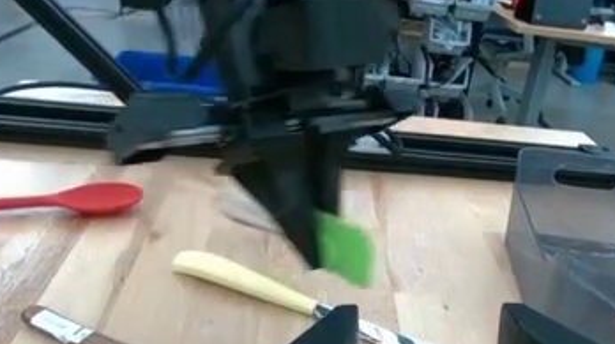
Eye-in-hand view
jaw tips to the yellow-handled knife forward along the approach axis (inches)	10.8
the brown wooden spoon forward distance from tips along the approach axis (inches)	8.0
the red spatula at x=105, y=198 along-axis offset from the gripper tips (inches)	13.4
lateral move to align with the brown wooden spoon (inches)	left 8.2
